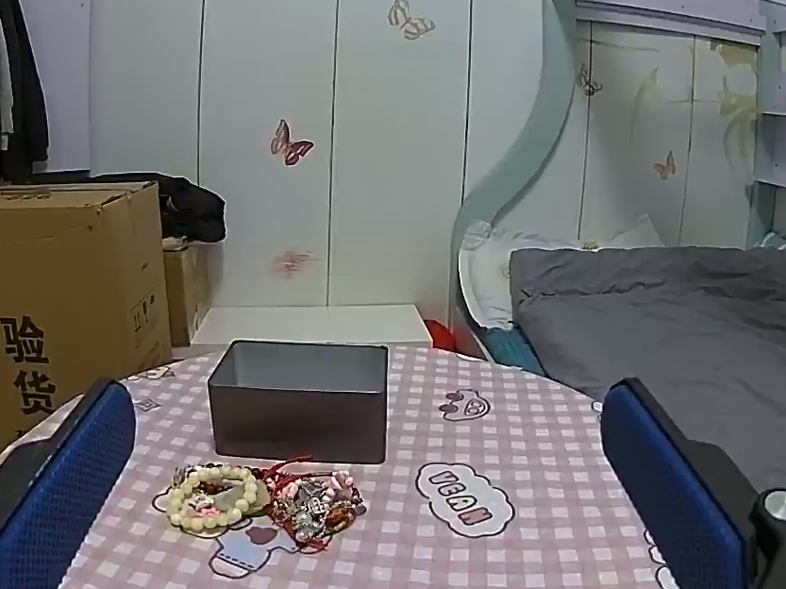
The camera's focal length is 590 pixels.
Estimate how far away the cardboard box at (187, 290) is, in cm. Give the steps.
True size ~ 24.2 cm
Edges: (184, 246), (192, 339)
Apparent size = sqrt((192 - 184)**2 + (339 - 246)**2) = 93 px
Depth = focal length * true size / apparent size = 590 * 24.2 / 93 = 153.5 cm
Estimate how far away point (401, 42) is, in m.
1.644
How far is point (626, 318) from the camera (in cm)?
124.5
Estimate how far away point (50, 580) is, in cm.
6.8
